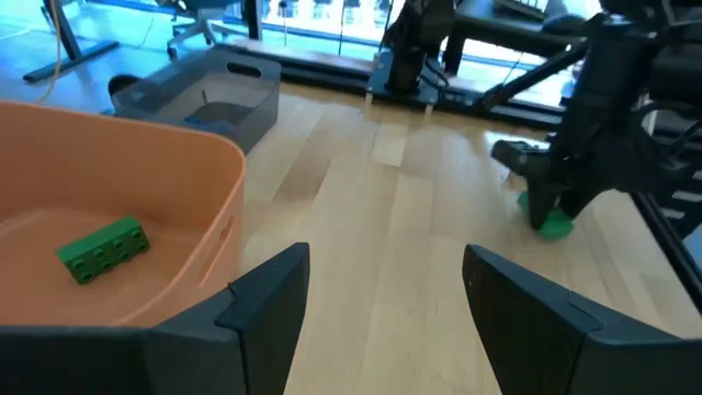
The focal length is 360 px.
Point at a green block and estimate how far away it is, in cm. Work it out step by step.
Location: (108, 247)
Opposite edges: (94, 231), (112, 266)
Size in the image = sqrt((112 - 94)^2 + (266 - 231)^2) = 39 px
Actual size ≈ 3.6 cm
Depth = focal length * actual size / size in the image = 360 * 3.6 / 39 = 33.2 cm
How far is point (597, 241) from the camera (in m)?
0.43
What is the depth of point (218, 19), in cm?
297.3
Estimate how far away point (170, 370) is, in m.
0.04
